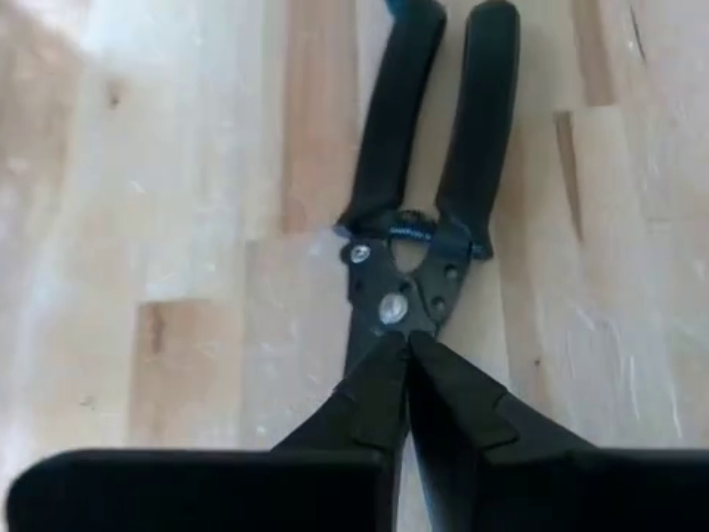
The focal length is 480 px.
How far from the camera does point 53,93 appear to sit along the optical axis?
225 mm

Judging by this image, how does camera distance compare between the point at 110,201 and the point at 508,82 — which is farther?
the point at 110,201

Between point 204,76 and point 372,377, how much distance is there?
0.172 meters

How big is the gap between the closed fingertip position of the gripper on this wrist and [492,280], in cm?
5.3

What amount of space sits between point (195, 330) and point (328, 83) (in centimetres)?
10.6

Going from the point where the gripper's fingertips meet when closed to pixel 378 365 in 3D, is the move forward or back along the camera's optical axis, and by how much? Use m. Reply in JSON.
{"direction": "back", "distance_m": 0.025}

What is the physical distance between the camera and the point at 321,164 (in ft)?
0.581

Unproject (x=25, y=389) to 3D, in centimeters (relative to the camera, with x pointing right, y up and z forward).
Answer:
(-12.7, -4.8, 18.5)

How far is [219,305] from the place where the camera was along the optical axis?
0.567 ft

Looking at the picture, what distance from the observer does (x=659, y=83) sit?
0.152 meters

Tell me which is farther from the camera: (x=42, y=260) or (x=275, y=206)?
(x=42, y=260)

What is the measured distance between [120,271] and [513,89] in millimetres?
159

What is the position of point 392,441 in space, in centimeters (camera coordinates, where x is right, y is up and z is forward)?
(0.5, -2.2, 6.0)

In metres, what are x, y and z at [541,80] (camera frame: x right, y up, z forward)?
(0.065, 0.064, 0.163)

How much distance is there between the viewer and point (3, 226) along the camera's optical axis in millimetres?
211

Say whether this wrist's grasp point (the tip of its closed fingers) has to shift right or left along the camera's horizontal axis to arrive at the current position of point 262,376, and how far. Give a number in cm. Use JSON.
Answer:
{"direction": "left", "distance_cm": 4.4}

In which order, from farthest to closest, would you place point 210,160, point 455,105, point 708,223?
point 210,160, point 455,105, point 708,223

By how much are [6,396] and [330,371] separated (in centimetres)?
13.2

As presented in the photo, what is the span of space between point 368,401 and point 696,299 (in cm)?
11.5

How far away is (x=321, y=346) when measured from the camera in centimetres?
15.9

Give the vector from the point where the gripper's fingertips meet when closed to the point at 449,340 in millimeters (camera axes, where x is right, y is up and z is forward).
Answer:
(17, -3, 40)

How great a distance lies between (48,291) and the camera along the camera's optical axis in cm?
19.5

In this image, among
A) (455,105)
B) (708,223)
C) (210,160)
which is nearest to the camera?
(708,223)

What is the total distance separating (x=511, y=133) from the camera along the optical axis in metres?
0.161

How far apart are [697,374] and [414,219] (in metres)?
0.091

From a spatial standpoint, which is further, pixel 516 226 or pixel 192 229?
pixel 192 229

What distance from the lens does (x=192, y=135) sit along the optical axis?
0.197 meters
